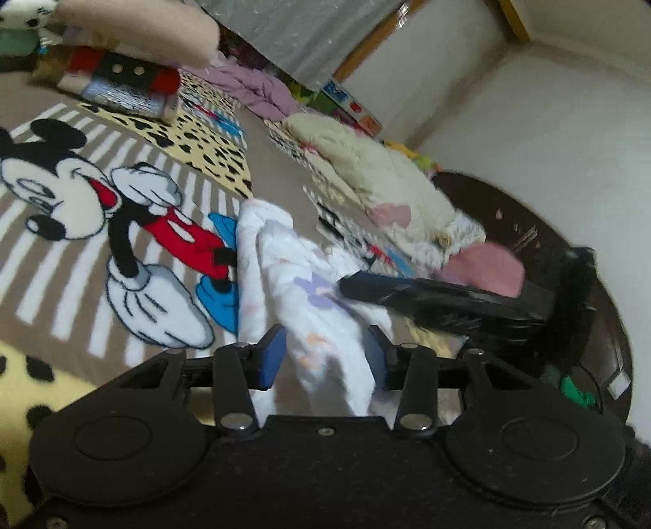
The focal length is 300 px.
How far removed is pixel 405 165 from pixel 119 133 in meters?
1.139

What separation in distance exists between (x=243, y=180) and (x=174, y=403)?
17.77 inches

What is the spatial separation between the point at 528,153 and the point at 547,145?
0.133 m

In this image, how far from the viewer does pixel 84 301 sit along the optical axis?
0.133 m

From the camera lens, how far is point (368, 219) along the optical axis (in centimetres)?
98.8

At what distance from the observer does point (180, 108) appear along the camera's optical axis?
0.525 meters

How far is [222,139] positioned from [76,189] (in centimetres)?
43.5

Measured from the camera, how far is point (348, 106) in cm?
173.8

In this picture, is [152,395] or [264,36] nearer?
[152,395]

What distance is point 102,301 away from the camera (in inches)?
5.66

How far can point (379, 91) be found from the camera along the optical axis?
1758 mm

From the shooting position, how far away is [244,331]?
0.207 m

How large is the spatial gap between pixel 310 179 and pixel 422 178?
60.2cm

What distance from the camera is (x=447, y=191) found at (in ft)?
5.236

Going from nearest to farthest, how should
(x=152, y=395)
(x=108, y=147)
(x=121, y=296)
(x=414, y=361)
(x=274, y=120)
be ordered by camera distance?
(x=152, y=395)
(x=414, y=361)
(x=121, y=296)
(x=108, y=147)
(x=274, y=120)

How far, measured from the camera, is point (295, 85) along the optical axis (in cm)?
156.3

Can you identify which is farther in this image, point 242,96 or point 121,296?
point 242,96

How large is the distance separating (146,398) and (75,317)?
4.41 inches

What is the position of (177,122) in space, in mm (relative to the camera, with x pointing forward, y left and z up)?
(455, 270, 253)

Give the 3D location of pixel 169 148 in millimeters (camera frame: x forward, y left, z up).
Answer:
(349, 215, 154)

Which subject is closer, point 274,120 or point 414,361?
point 414,361

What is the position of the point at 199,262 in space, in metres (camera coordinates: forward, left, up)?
(0.243, 0.109, 0.000)

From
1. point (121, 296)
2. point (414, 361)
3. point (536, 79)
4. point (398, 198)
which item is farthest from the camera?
point (536, 79)
